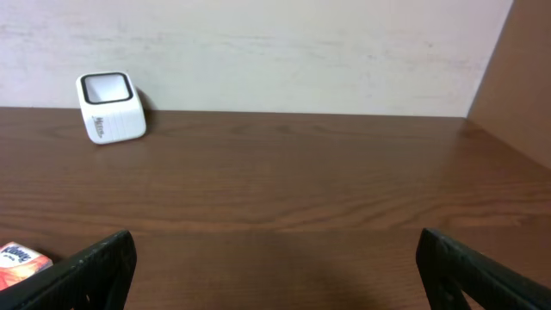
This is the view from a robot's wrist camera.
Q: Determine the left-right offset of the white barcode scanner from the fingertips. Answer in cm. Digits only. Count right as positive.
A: -25.9
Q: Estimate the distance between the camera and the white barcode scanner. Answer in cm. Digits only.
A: 44.3
